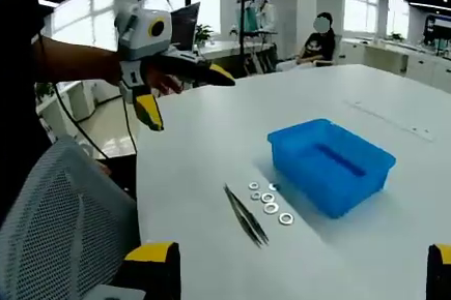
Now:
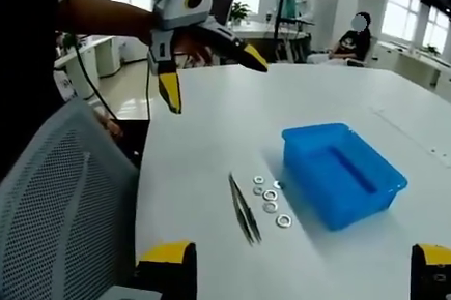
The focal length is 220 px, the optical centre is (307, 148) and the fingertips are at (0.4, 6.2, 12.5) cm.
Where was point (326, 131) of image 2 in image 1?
[309, 129]
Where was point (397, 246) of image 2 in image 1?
[400, 222]
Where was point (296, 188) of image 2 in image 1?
[290, 187]
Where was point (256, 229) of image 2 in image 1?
[261, 231]
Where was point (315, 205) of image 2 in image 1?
[312, 198]
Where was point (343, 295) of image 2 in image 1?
[357, 276]
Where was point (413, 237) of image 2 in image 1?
[412, 210]
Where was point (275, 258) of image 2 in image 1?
[282, 254]
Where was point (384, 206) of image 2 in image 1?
[378, 187]
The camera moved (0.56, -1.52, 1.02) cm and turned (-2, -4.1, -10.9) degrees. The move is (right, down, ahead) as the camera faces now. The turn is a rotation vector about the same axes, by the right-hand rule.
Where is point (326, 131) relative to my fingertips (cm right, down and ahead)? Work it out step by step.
Same point in image 1: (309, 129)
Lens distortion: small
Corrected for the turn = (309, 129) rotated by (2, 4.1, 10.9) degrees = (329, 123)
Disparity in y = 123 - 131 = -8 px, too small to triangulate
Depth by eye ≈ 37.7 cm
Right of the camera = (x - centre x) × depth / focal length = (326 - 307) × 37.7 / 220 = 3.3 cm
Down from the camera = (y - centre y) × depth / focal length = (131 - 148) × 37.7 / 220 = -2.9 cm
From the fingertips = (right, down, depth) - fingertips = (3.3, -2.9, 37.7) - (0.4, 6.2, 12.5) = (2.9, -9.1, 25.2) cm
Would closing now pinch that exact spot? no
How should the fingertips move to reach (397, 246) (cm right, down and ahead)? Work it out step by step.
Same point in image 1: (400, 222)
Lens distortion: too large to triangulate
Depth by eye ≈ 24.7 cm
Right of the camera ≈ 11.7 cm
Down from the camera ≈ 12.7 cm
From the fingertips = (right, down, depth) - fingertips = (11.7, 12.7, 24.7) - (0.4, 6.2, 12.5) = (11.3, 6.5, 12.2) cm
Would closing now pinch that exact spot? no
